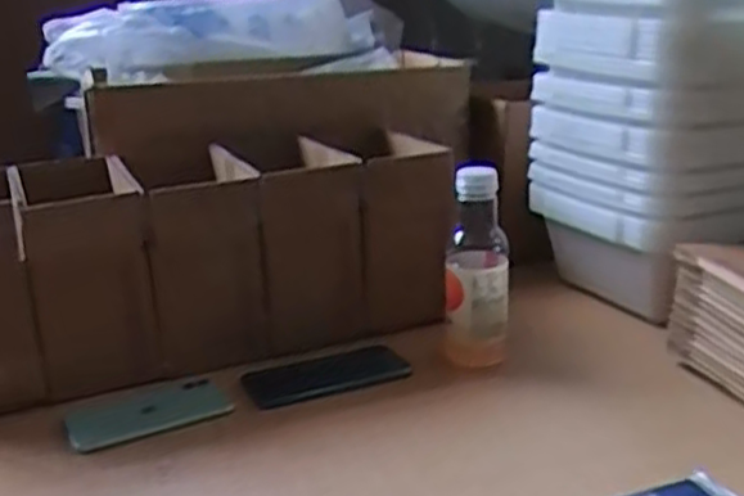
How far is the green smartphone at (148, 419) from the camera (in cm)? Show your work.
Opposite edges: (66, 434), (223, 391)
True span across the line of sight ~ 15.3 cm
Apparent span = sqrt((223 - 66)**2 + (434 - 391)**2) = 163 px
Focal length ~ 890 px
Depth = focal length * true span / apparent span = 890 * 15.3 / 163 = 83.5 cm
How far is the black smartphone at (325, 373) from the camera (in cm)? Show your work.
Opposite edges: (247, 394), (404, 359)
True span across the line of sight ~ 16.1 cm
Apparent span = sqrt((404 - 247)**2 + (394 - 359)**2) = 161 px
Depth = focal length * true span / apparent span = 890 * 16.1 / 161 = 89.0 cm
